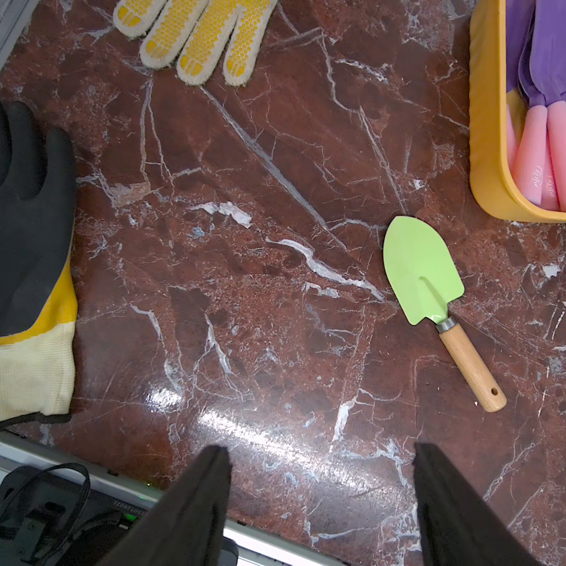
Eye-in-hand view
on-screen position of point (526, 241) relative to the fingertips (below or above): Above.
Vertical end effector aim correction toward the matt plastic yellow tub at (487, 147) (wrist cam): Up.
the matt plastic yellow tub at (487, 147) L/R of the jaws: Right.
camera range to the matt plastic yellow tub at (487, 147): 289 millimetres.
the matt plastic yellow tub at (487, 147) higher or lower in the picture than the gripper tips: Higher.
